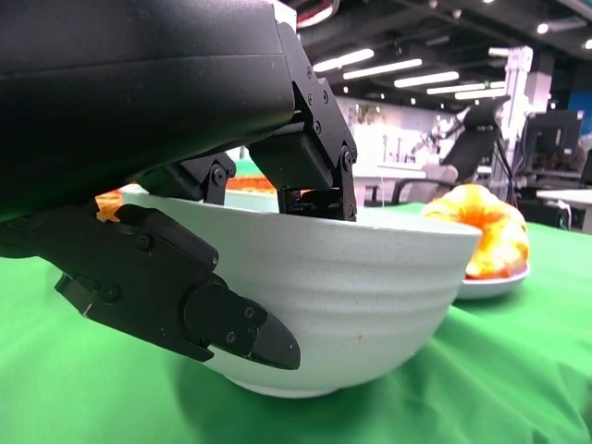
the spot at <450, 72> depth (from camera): 567 cm
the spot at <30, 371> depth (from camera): 21 cm
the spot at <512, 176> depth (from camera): 248 cm
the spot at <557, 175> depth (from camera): 292 cm
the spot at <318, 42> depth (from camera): 558 cm
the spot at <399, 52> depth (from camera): 562 cm
